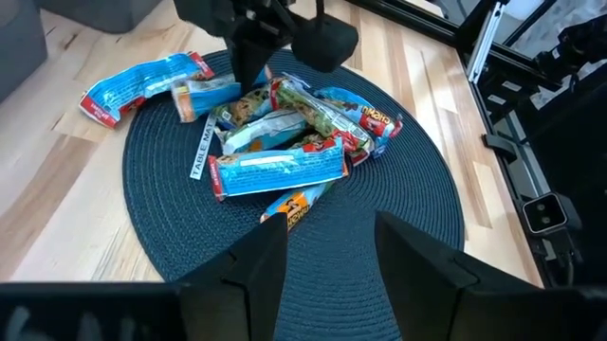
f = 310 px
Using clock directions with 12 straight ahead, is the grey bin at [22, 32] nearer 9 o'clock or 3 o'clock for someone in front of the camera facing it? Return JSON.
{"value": "3 o'clock"}

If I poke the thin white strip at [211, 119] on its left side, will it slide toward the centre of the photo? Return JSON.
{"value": "yes"}

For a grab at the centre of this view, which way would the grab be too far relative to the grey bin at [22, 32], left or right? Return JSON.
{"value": "right"}

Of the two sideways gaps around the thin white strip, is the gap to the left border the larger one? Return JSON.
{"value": "no"}

